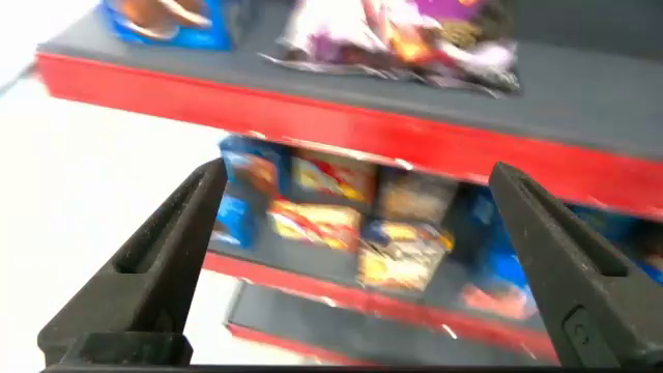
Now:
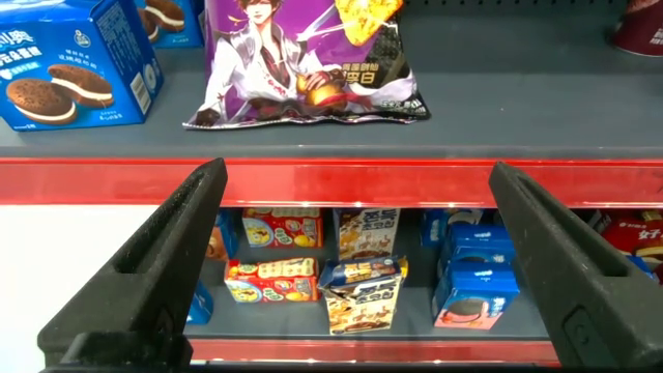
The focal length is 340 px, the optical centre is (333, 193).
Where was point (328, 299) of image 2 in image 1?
[367, 253]
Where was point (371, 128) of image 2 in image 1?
[454, 94]
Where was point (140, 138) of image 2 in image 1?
[229, 66]
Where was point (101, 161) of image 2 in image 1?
[192, 82]
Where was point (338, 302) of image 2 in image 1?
[376, 258]
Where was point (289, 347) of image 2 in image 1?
[321, 287]
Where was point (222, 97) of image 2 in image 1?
[314, 39]
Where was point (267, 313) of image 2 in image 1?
[306, 251]
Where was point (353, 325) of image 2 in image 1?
[386, 283]
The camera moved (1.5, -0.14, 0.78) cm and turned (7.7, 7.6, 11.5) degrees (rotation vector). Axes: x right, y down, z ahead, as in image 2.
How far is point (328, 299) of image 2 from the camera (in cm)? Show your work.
Match in image 1: (367, 253)
Lens distortion: small
Without the rotation = (367, 253) rotated by (-7.7, -7.6, -11.5) degrees = (339, 297)
Shift in x = 339 - 328 = 11 px
Pixels from centre = 339 - 333 = 6 px
Depth = (focal length × move right - pixels from centre × move ahead) / shift = (340 × 1.5 - 6 × 0.78) / 11 = (510 - 4.68) / 11 = 505.32 / 11 = 45.9 cm
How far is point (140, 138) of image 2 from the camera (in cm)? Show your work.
Match in image 1: (229, 66)
Lens distortion: small
Without the rotation = (229, 66) rotated by (-7.7, -7.6, -11.5) degrees = (163, 138)
Shift in x = 163 - 140 = 23 px
Pixels from centre = 163 - 333 = -170 px
Depth = (focal length × move right - pixels from centre × move ahead) / shift = (340 × 1.5 - (-170) × 0.78) / 23 = (510 - (-132.6)) / 23 = 642.6 / 23 = 27.9 cm
